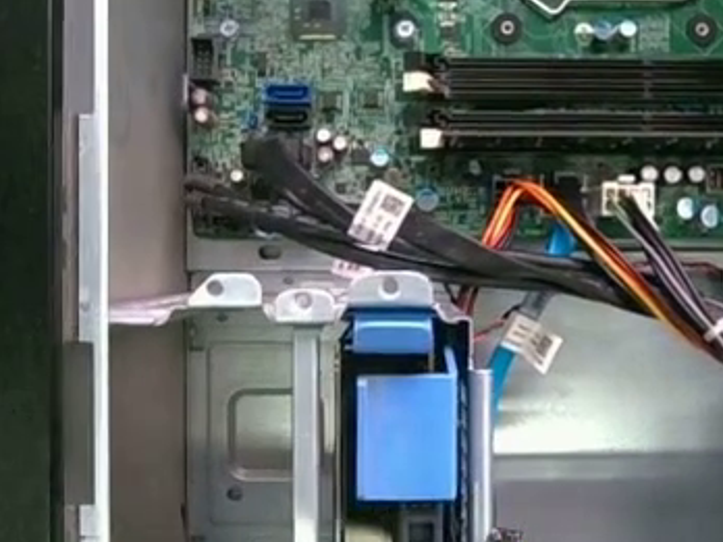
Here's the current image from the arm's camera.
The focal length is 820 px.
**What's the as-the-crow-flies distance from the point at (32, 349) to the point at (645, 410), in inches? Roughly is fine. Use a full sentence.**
The distance of the point at (32, 349) from the point at (645, 410) is about 10in.

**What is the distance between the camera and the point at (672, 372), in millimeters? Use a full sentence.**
The point at (672, 372) lies at roughly 325mm from the camera.

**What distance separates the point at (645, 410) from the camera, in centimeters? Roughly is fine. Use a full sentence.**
The range from the camera to the point at (645, 410) is 33cm.

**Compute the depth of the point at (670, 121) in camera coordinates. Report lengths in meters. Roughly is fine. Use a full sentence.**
Seen from the camera, the point at (670, 121) lies at a depth of 0.30m.

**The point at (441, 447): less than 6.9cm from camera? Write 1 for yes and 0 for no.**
0

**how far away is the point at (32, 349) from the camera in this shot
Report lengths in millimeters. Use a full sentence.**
The point at (32, 349) sits 157mm from the camera.

